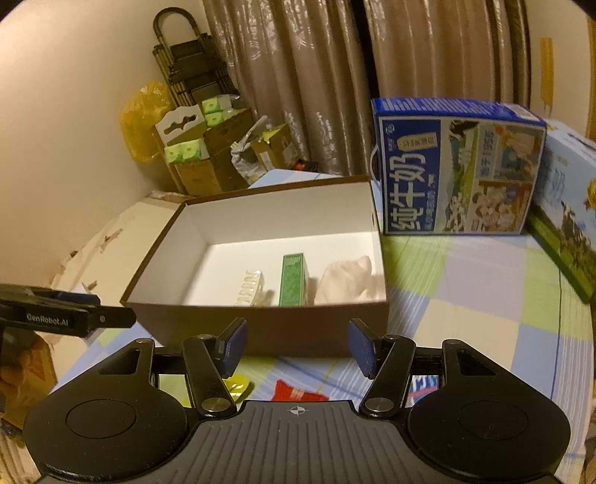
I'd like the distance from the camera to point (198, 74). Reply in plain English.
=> In camera coordinates, point (198, 74) has a depth of 154.6 centimetres.
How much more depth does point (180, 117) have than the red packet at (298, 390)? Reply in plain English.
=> Point (180, 117) sits deeper in the scene than the red packet at (298, 390), by 106.6 centimetres.
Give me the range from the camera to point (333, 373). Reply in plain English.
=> The scene depth at point (333, 373) is 32.9 centimetres.
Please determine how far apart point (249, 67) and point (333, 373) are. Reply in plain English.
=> The distance separating point (249, 67) and point (333, 373) is roughly 193.2 centimetres.
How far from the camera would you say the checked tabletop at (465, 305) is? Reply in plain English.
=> Seen from the camera, the checked tabletop at (465, 305) lies at a depth of 34.9 centimetres.
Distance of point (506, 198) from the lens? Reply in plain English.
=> Point (506, 198) has a depth from the camera of 36.5 centimetres.
